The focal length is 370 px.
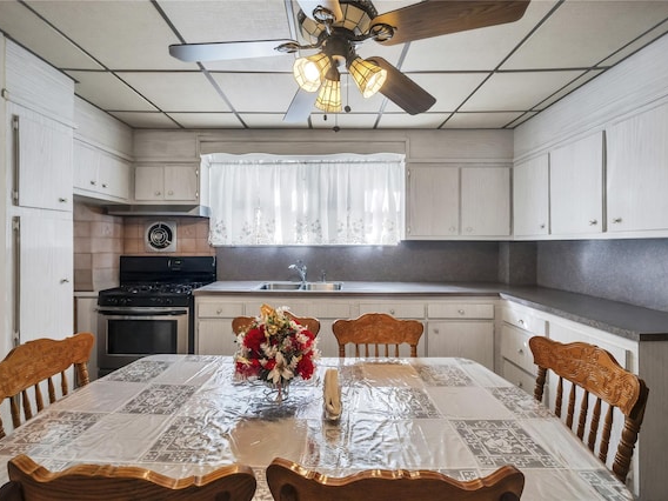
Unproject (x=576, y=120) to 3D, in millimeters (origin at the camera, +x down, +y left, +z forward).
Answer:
(-910, -1697, 2606)

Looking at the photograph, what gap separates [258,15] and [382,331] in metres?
1.66

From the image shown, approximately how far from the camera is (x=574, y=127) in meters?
2.63

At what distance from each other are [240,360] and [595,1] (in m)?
2.15

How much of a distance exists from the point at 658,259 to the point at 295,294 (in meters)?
2.47

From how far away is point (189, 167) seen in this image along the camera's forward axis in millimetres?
3442

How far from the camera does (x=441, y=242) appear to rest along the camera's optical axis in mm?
3769

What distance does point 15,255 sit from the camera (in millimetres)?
1958

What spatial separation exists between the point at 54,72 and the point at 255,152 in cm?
158

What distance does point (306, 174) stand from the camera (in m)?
3.65

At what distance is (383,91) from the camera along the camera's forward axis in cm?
153

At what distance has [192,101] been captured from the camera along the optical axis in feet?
9.06

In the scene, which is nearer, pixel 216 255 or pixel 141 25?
pixel 141 25

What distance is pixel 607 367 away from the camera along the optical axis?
119 centimetres

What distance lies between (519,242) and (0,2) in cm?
402

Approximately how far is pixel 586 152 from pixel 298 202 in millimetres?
2364

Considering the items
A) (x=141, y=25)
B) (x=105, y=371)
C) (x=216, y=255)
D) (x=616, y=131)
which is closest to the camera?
(x=141, y=25)

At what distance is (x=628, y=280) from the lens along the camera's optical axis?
253 centimetres

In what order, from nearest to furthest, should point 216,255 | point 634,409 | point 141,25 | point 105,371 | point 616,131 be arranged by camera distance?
point 634,409
point 141,25
point 616,131
point 105,371
point 216,255

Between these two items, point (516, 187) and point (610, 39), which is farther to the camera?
point (516, 187)

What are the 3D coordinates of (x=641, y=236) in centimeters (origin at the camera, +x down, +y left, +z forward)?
(-7, -168, 204)

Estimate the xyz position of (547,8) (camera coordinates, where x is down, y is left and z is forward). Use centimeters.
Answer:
(-111, -98, 171)

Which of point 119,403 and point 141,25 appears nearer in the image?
point 119,403
